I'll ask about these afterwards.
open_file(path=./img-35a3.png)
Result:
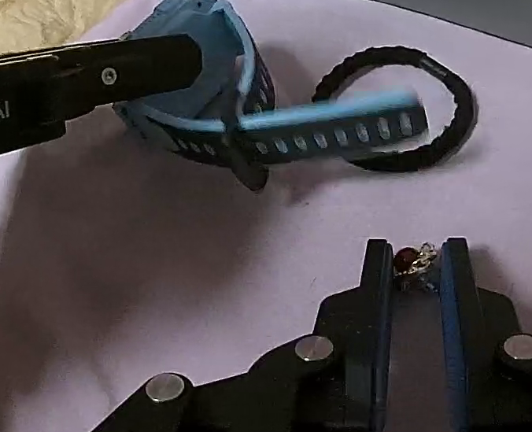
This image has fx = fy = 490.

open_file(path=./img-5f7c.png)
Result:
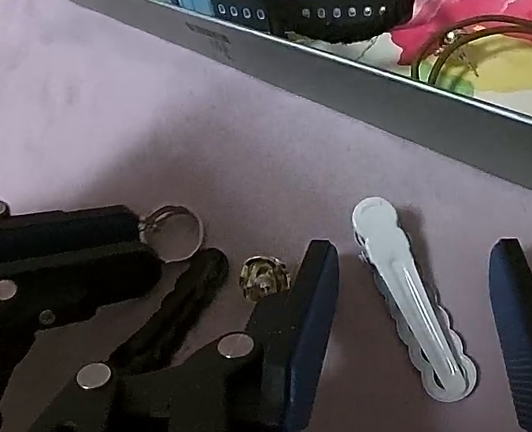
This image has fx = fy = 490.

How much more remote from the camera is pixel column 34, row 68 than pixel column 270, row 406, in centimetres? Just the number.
16.0
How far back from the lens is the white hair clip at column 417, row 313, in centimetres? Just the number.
11.7
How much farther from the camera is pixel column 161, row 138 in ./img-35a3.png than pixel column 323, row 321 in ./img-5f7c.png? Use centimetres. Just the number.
6.1
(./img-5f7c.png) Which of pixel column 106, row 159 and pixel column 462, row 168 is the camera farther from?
pixel column 106, row 159
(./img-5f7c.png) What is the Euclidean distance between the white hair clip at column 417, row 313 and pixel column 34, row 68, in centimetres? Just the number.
22.7
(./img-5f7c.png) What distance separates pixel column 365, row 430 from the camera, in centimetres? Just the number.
10.9
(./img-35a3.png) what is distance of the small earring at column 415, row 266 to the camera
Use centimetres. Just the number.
11.8
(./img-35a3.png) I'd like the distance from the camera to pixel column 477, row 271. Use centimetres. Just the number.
12.0
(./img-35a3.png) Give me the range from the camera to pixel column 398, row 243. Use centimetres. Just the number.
13.2
